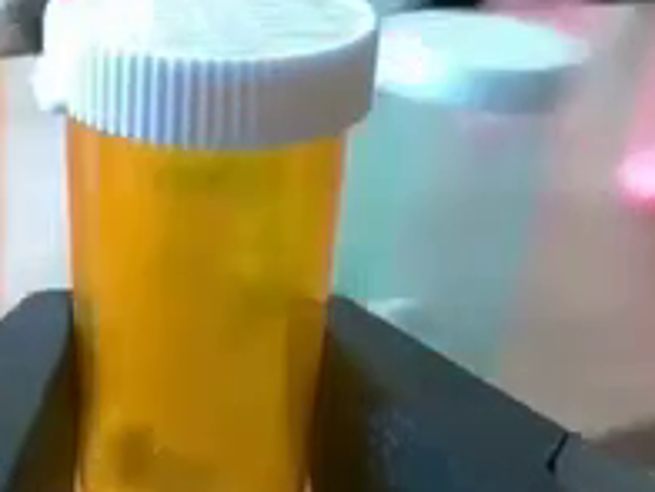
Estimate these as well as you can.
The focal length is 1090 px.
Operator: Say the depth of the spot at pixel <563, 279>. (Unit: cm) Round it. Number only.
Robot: 23
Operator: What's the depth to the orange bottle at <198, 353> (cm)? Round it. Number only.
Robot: 9
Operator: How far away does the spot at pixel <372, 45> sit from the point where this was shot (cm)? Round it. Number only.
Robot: 9
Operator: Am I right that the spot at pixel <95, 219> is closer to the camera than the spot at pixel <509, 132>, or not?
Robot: yes
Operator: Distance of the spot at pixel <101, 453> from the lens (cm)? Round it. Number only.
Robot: 10
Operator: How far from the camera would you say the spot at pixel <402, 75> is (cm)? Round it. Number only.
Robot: 15
